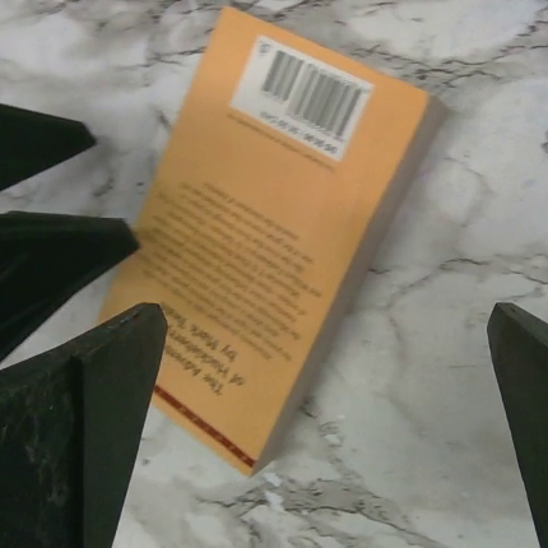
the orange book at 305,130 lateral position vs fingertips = left: 0.9 cm
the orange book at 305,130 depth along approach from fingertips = 9.4 cm
